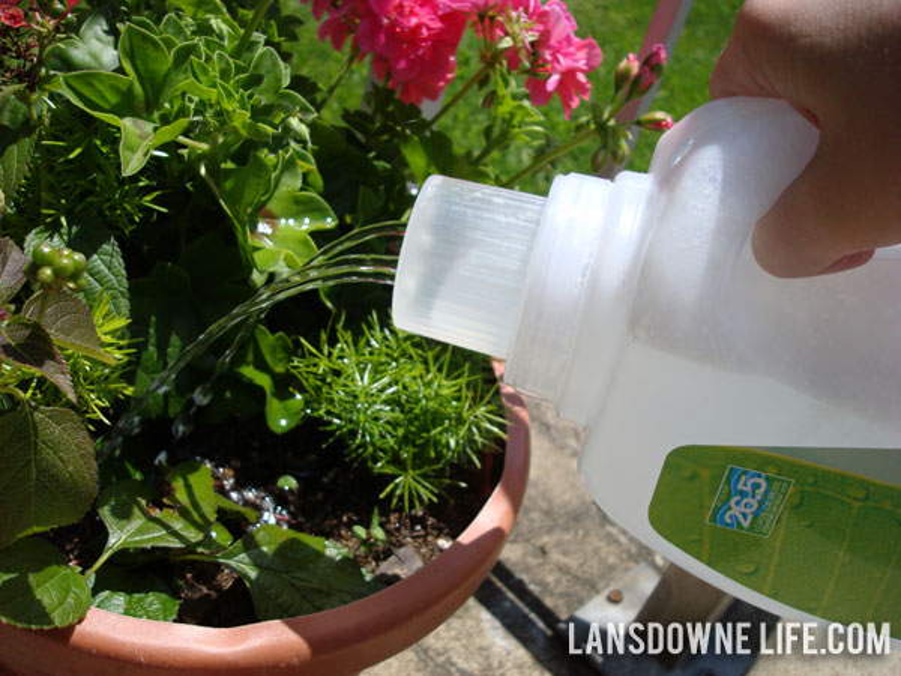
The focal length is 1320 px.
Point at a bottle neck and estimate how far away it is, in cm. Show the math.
Location: (580, 292)
Edges: (553, 403), (607, 181)
Span in pixels = sqrt((607 - 553)^2 + (403 - 181)^2) = 228 px
Real span: about 6.9 cm
Distance from the camera = focal length * real span / span in pixels = 1320 * 6.9 / 228 = 39.9 cm
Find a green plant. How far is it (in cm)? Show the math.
Location: (401, 407)
Edges: (302, 352), (481, 452)
Span in pixels = sqrt((481 - 302)^2 + (452 - 352)^2) = 205 px
Real span: about 8.3 cm
Distance from the camera = focal length * real span / span in pixels = 1320 * 8.3 / 205 = 53.4 cm
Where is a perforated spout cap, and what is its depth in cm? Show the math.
Location: (466, 263)
Edges: (449, 341), (482, 185)
Span in pixels = sqrt((482 - 449)^2 + (341 - 185)^2) = 159 px
Real span: about 5.0 cm
Distance from the camera = focal length * real span / span in pixels = 1320 * 5.0 / 159 = 41.5 cm
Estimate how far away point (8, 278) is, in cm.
40.6
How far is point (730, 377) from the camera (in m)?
0.38
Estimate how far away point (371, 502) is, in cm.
55.3
